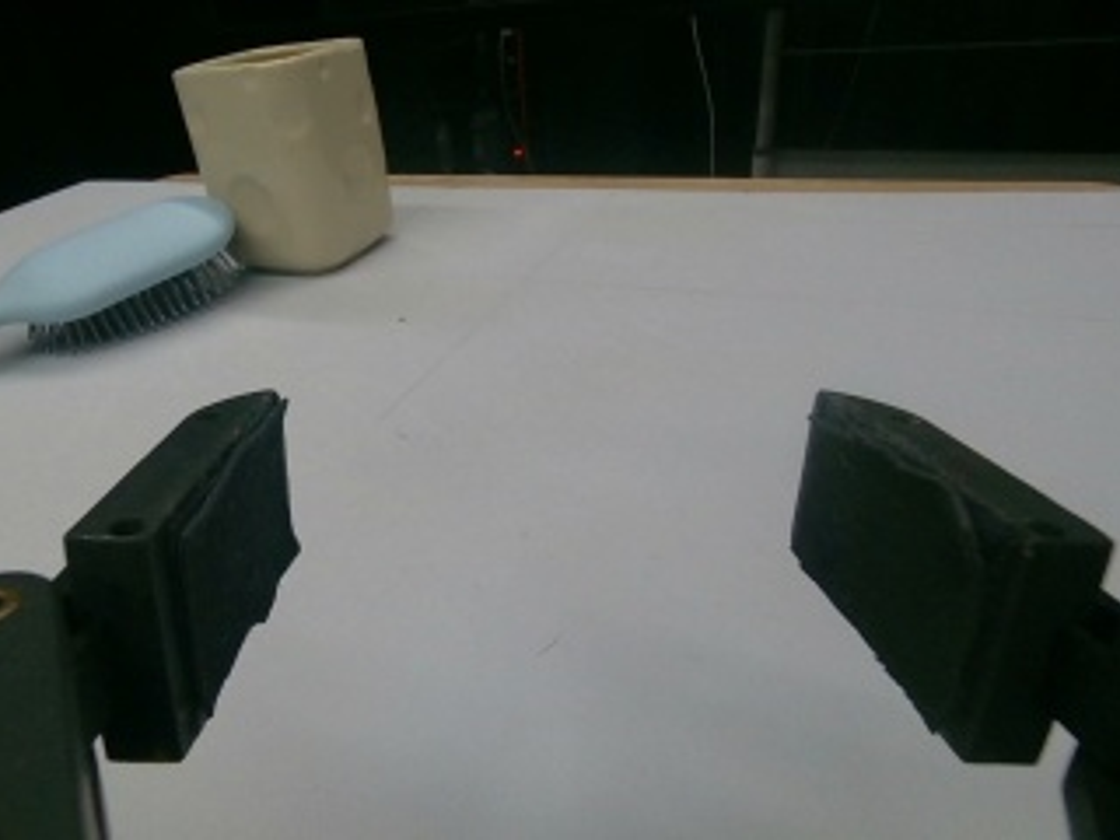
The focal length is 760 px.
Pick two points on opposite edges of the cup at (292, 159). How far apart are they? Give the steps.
True size ≈ 9.6 cm
Edges: (200, 178), (378, 142)
Size in the image = √((378 − 200)² + (178 − 142)²) = 182 px
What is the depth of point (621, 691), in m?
0.169
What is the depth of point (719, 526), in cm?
21.0
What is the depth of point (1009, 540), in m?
0.068
